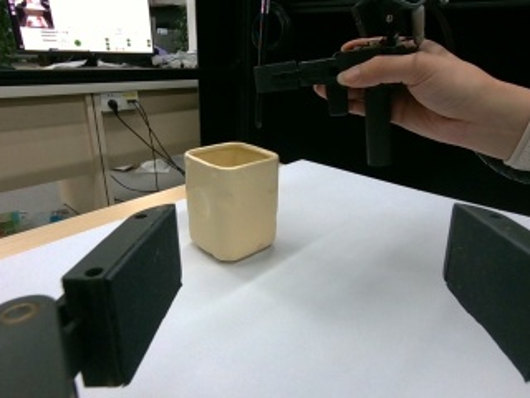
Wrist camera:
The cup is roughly 95 mm across.
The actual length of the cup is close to 137 mm.
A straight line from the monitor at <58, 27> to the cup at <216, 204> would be 1783 mm long.
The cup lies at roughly 354 mm from the camera.
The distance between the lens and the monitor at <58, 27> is 1628 mm.
